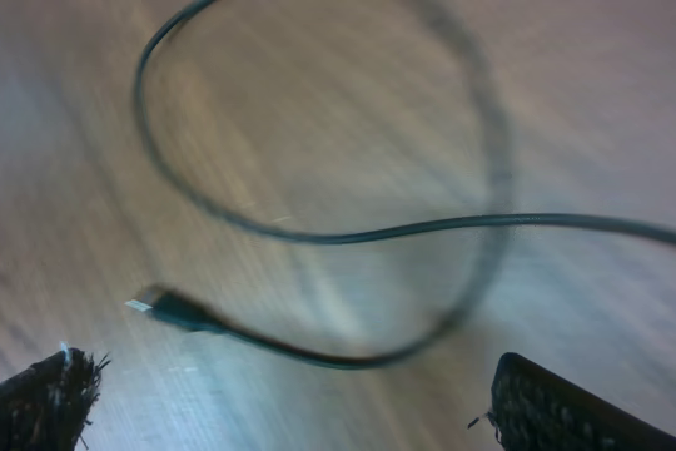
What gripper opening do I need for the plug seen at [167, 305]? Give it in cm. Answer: 1.7 cm or so.
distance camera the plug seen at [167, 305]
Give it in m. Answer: Its depth is about 0.213 m.
